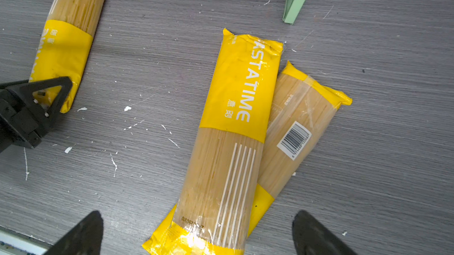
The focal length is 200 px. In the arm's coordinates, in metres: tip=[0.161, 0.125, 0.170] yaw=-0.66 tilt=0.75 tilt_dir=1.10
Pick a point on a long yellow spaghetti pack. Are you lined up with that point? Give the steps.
Long yellow spaghetti pack: at (306, 102)
Where the gripper would land if lowered straight down: (216, 189)
Offset right in the picture ~ 0.111 m
Offset up in the picture ~ 0.092 m
Picture right, in the arm's axes = (cos(yaw), sin(yaw)) = (cos(-0.66), sin(-0.66)) = (0.790, -0.613)
Picture up, in the arm's axes = (-sin(yaw), cos(yaw)) = (0.613, 0.790)
Move = offset right * picture right + offset up * picture up = 0.111 * (0.790, -0.613) + 0.092 * (0.613, 0.790) = (0.144, 0.005) m
Goal = tip + move = (0.161, 0.125) + (0.144, 0.005) = (0.305, 0.130) m
Distance to move = sqrt(0.144**2 + 0.005**2) = 0.144 m
Lined up (within 0.02 m)? 0.144 >= 0.02, so no
